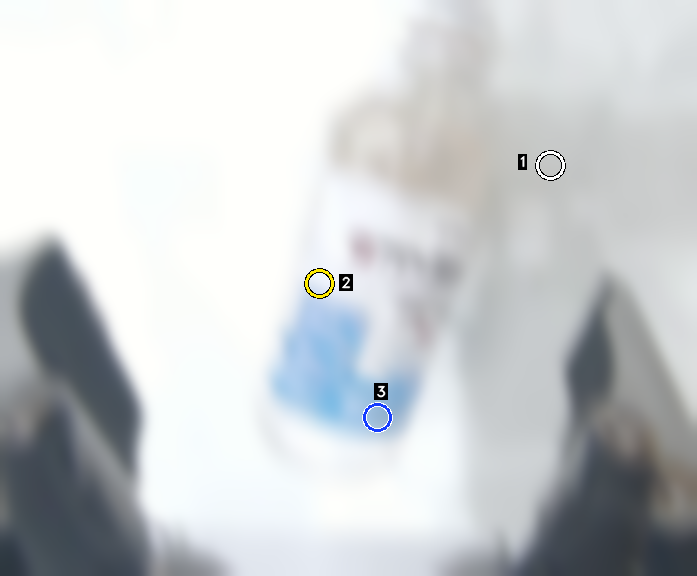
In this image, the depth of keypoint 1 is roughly 0.21 m.
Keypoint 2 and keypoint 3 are 0.05 m apart.
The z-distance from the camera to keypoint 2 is 0.18 m.
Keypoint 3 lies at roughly 0.19 m from the camera.
